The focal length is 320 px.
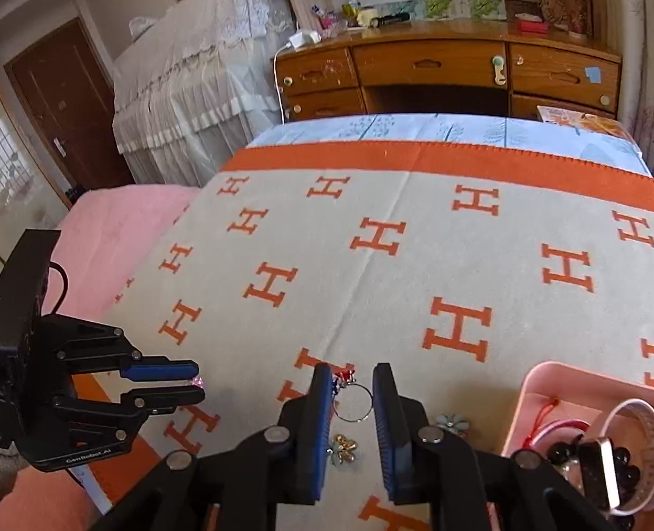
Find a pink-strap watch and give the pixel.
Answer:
[608, 468]

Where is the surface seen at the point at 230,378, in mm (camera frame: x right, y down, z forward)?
(-80, 90, 242)

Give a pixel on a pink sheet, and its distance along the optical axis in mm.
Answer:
[109, 237], 877 mm

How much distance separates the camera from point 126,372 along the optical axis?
0.618ft

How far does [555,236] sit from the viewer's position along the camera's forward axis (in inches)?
9.13

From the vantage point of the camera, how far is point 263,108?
4.012 ft

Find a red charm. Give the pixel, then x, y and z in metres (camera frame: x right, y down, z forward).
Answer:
(353,401), at (0.017, 0.090, 0.199)

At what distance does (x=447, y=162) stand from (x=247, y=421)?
340 millimetres

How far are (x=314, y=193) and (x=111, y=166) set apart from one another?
3321 millimetres

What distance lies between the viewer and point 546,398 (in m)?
0.152

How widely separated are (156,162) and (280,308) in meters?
1.896

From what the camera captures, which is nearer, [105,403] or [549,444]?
[549,444]

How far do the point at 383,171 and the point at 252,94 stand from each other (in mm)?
1060

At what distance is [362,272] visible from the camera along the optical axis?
0.273 metres

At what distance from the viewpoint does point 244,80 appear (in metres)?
1.115

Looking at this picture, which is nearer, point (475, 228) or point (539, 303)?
point (539, 303)

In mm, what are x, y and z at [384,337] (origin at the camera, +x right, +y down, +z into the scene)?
(41, 52, 224)

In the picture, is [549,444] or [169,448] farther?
[169,448]

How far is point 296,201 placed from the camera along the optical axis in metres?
0.380

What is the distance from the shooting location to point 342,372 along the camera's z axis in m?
0.216
